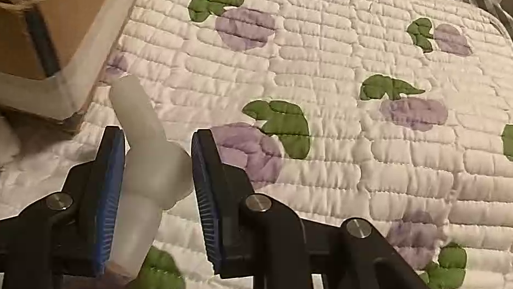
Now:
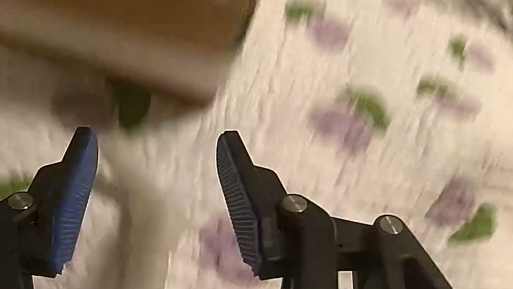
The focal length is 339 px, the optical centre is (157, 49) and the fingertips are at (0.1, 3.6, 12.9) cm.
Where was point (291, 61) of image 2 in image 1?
[192, 66]
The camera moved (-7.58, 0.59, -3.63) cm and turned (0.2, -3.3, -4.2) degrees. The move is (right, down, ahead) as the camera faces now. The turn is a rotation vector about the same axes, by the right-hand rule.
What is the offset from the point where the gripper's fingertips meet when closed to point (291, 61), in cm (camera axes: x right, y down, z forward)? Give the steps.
In image 1: (192, 66)
Lens distortion: too large to triangulate
Estimated depth ~ 26.3 cm
Right of the camera ~ 10.9 cm
Down from the camera ~ 1.0 cm
Offset = (right, down, depth) - fingertips = (10.9, 1.0, 26.3) - (0.1, 3.6, 12.9) = (10.8, -2.6, 13.4) cm
Would the fingertips close on that exact spot? no
